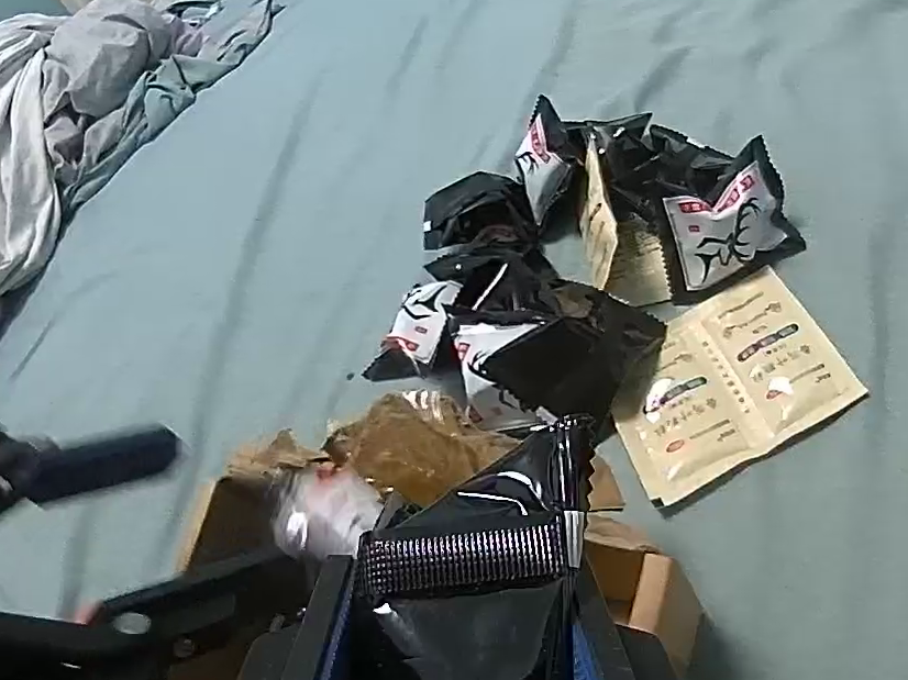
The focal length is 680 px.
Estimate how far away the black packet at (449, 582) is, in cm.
11.5
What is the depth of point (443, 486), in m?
0.191
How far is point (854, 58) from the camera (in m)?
0.309
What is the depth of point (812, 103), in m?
0.307
